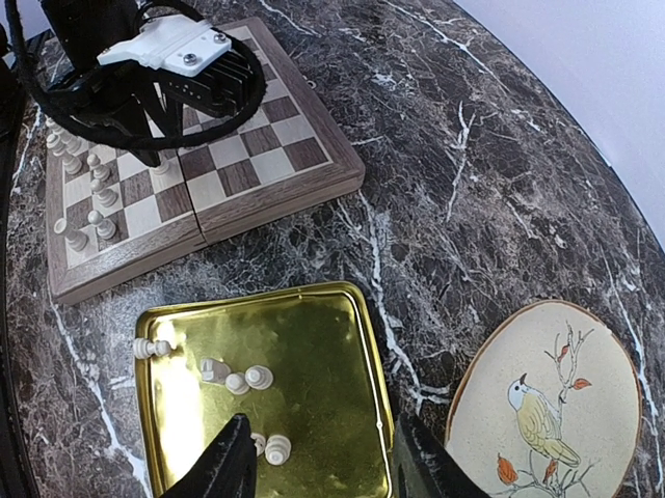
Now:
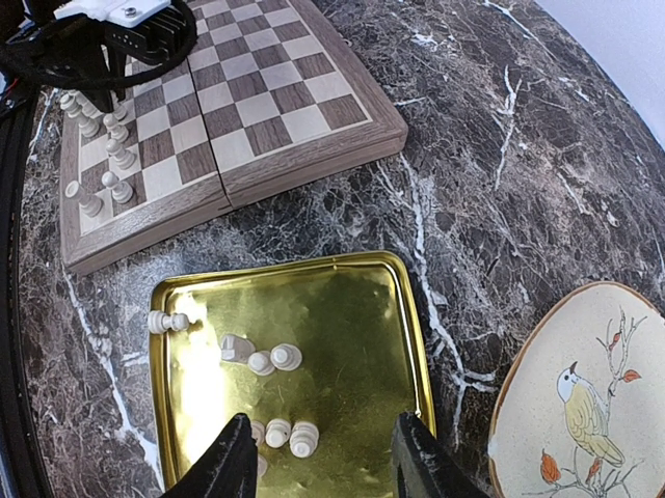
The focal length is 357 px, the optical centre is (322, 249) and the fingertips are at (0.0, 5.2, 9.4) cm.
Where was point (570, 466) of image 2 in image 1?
[527, 468]
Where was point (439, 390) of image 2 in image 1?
[397, 403]
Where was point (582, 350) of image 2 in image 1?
[531, 362]
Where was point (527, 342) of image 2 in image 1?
[476, 358]
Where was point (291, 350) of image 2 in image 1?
[263, 371]
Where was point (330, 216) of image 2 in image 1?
[295, 250]
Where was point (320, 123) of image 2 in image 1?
[285, 166]
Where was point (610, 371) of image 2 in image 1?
[560, 381]
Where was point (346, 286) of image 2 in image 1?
[311, 313]
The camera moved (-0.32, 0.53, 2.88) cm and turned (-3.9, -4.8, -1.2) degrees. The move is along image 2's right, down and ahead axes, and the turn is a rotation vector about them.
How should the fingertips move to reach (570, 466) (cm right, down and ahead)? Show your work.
Same point in image 1: (527, 468)
Lens distortion: too large to triangulate
Depth by eye ≈ 17.6 cm
Right of the camera ≈ 17.5 cm
Down from the camera ≈ 15.3 cm
From the fingertips = (right, down, depth) - fingertips = (17.5, 15.3, 17.6) - (0.0, 5.2, 9.4) = (17.5, 10.1, 8.2) cm
Between the fingers? no
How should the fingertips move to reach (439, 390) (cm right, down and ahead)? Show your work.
Same point in image 1: (397, 403)
Lens distortion: too large to triangulate
Depth by eye ≈ 21.2 cm
Right of the camera ≈ 7.6 cm
Down from the camera ≈ 9.2 cm
From the fingertips = (right, down, depth) - fingertips = (7.6, 9.2, 21.2) - (0.0, 5.2, 9.4) = (7.6, 4.0, 11.8) cm
Between the fingers? no
